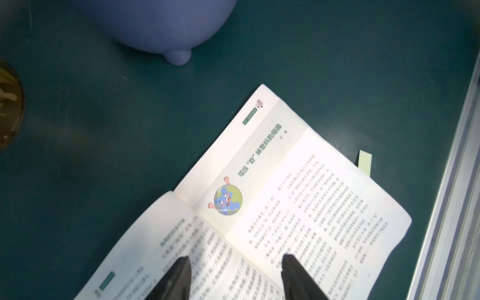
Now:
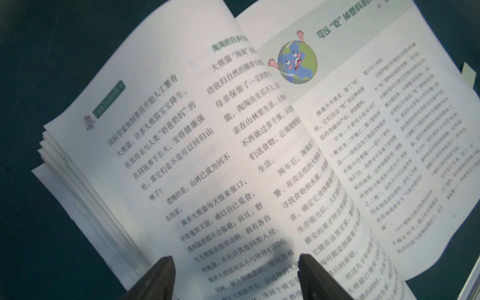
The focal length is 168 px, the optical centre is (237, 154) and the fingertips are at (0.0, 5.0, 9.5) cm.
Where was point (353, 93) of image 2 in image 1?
[272, 208]
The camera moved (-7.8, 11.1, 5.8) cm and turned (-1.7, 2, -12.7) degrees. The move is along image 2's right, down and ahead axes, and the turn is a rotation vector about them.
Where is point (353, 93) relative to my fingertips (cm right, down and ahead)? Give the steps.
Match in image 1: (272, 208)
Lens distortion: small
Without the rotation = (272, 208) rotated by (1.7, -2, 12.7) degrees = (254, 208)
Parallax in y = 208 - 93 = 115 px
Pixels from centre = 208 - 154 = 54 px
Depth = (focal length * move down - pixels from centre * move ahead) / parallax = (168 * 11.1 - 54 * 5.8) / 115 = (1864.8 - 313.2) / 115 = 1551.6 / 115 = 13.5 cm
Right of the camera ~ 9.3 cm
Down from the camera ~ -4.6 cm
Offset = (right, down, depth) - fingertips = (9.3, -4.6, 13.5) - (0.0, 5.0, 9.5) = (9.3, -9.6, 4.0) cm
Would closing now pinch that exact spot? no
